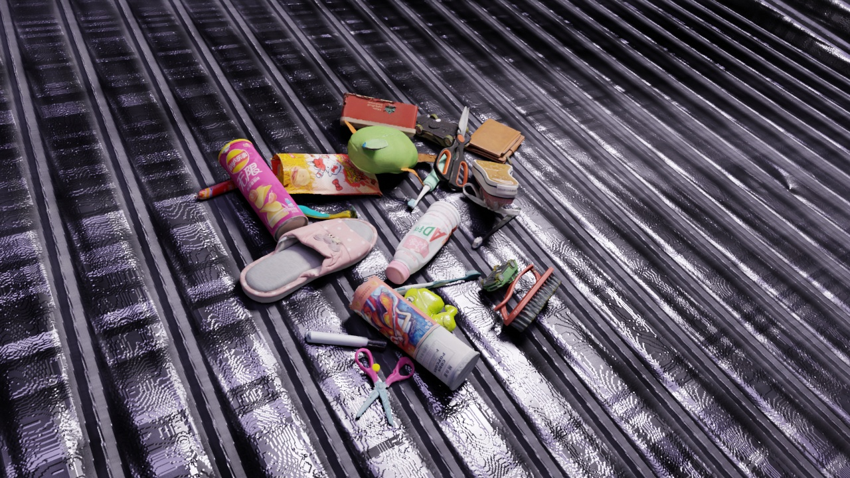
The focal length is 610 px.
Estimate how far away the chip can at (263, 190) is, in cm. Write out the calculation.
Edge pixels: (228, 141), (293, 229)
Real span across the line of sight: about 19.9 cm
Span in pixels = sqrt((293 - 228)^2 + (229 - 141)^2) = 109 px
Depth = focal length * real span / span in pixels = 610 * 19.9 / 109 = 111.4 cm
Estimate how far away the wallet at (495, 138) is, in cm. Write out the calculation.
Edge pixels: (474, 131), (516, 150)
Real span across the line of sight: about 10.8 cm
Span in pixels = sqrt((516 - 474)^2 + (150 - 131)^2) = 46 px
Depth = focal length * real span / span in pixels = 610 * 10.8 / 46 = 143.2 cm
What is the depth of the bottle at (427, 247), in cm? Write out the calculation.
Edge pixels: (454, 205), (389, 280)
Real span across the line of sight: about 18.2 cm
Span in pixels = sqrt((454 - 389)^2 + (280 - 205)^2) = 99 px
Depth = focal length * real span / span in pixels = 610 * 18.2 / 99 = 112.1 cm
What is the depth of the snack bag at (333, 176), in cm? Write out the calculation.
Edge pixels: (275, 174), (375, 176)
Real span across the line of sight: about 20.0 cm
Span in pixels = sqrt((375 - 275)^2 + (176 - 174)^2) = 100 px
Depth = focal length * real span / span in pixels = 610 * 20.0 / 100 = 122.0 cm
